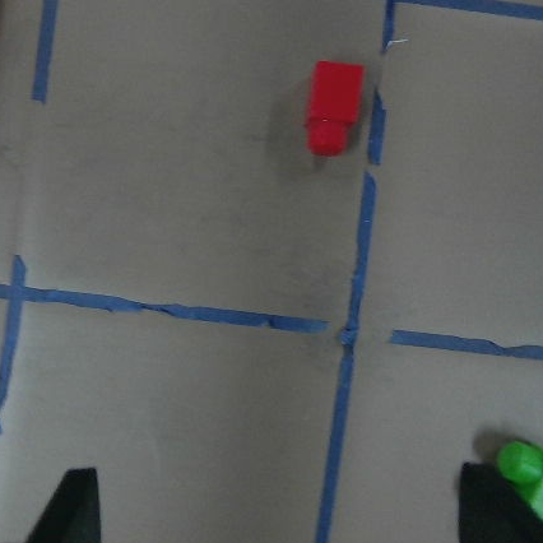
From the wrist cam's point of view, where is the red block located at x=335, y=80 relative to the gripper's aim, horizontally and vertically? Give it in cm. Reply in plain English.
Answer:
It needs 5.5 centimeters to the right and 15.2 centimeters up.
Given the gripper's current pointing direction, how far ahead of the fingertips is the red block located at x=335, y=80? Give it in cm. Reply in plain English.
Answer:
Around 24.4 centimeters to go.
